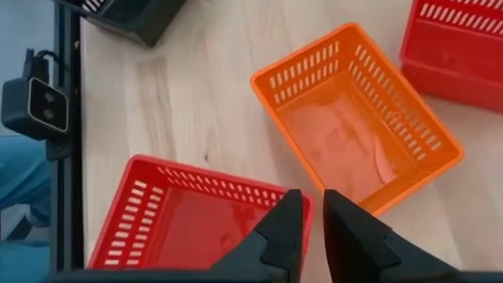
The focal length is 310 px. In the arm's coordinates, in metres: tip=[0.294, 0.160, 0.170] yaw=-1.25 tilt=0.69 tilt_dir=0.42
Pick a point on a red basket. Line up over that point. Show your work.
Red basket: at (495, 54)
Spot straight below the gripper: (314, 233)
Error right in the image ≈ 0.198 m
Error up in the image ≈ 0.182 m
Image right, in the arm's axes = (cos(yaw), sin(yaw)) = (cos(-1.25), sin(-1.25)) = (0.315, -0.949)
Image up, in the arm's axes = (-sin(yaw), cos(yaw)) = (0.949, 0.315)
Move = error right * image right + error up * image up = 0.198 * (0.315, -0.949) + 0.182 * (0.949, 0.315) = (0.235, -0.131) m
Target = tip + move = (0.294, 0.160) + (0.235, -0.131) = (0.529, 0.029) m
Length of the move = sqrt(0.235^2 + (-0.131)^2) = 0.269 m
Lined up already (within 0.02 m)? 0.269 >= 0.02, so no
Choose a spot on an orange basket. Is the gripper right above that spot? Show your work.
Orange basket: at (373, 144)
Spot straight below the gripper: (314, 233)
Error right in the image ≈ 0.059 m
Error up in the image ≈ 0.083 m
Image right, in the arm's axes = (cos(yaw), sin(yaw)) = (cos(-1.25), sin(-1.25)) = (0.315, -0.949)
Image up, in the arm's axes = (-sin(yaw), cos(yaw)) = (0.949, 0.315)
Move = error right * image right + error up * image up = 0.059 * (0.315, -0.949) + 0.083 * (0.949, 0.315) = (0.097, -0.030) m
Target = tip + move = (0.294, 0.160) + (0.097, -0.030) = (0.391, 0.130) m
Length of the move = sqrt(0.097^2 + (-0.030)^2) = 0.102 m
Lined up (within 0.02 m)? 0.102 >= 0.02, so no
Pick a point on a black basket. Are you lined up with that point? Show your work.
Black basket: at (129, 5)
Spot straight below the gripper: (314, 233)
Error right in the image ≈ -0.212 m
Error up in the image ≈ 0.263 m
Image right, in the arm's axes = (cos(yaw), sin(yaw)) = (cos(-1.25), sin(-1.25)) = (0.315, -0.949)
Image up, in the arm's axes = (-sin(yaw), cos(yaw)) = (0.949, 0.315)
Move = error right * image right + error up * image up = -0.212 * (0.315, -0.949) + 0.263 * (0.949, 0.315) = (0.183, 0.284) m
Target = tip + move = (0.294, 0.160) + (0.183, 0.284) = (0.477, 0.444) m
Length of the move = sqrt(0.183^2 + 0.284^2) = 0.338 m
Lined up (within 0.02 m)? 0.338 >= 0.02, so no
